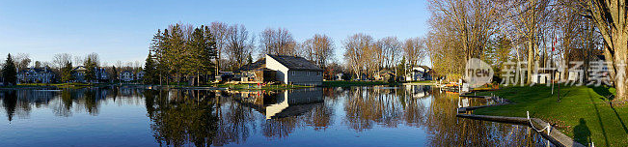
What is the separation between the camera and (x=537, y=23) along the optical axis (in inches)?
1479

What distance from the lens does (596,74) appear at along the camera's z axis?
46179 mm

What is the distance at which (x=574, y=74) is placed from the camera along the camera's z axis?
55.9m

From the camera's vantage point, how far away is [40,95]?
3952 centimetres

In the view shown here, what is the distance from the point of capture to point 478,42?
4101 centimetres

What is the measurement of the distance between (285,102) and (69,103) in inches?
706

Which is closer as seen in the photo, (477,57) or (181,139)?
(181,139)

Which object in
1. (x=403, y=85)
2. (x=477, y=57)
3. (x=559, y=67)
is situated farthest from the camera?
(x=403, y=85)

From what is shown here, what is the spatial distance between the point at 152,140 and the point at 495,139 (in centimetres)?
1250

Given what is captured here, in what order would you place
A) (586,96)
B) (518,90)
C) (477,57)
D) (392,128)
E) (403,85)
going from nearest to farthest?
(392,128)
(586,96)
(518,90)
(477,57)
(403,85)

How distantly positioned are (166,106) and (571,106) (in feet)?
78.9

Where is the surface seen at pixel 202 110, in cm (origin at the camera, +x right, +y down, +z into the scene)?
(-716, 237, 2195)

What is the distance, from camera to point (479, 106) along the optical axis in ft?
74.8

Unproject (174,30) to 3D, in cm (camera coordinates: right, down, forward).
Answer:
(-2586, -790, 6316)

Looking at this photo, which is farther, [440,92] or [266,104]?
[440,92]

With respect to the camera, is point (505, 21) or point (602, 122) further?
point (505, 21)

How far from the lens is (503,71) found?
6127 cm

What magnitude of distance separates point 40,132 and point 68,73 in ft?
239

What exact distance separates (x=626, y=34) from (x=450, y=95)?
870 inches

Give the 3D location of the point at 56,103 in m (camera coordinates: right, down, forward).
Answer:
(-21.57, 2.55, 28.06)

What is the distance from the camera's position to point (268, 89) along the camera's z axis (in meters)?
47.6

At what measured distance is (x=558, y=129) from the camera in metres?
14.3

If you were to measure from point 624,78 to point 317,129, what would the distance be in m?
13.4
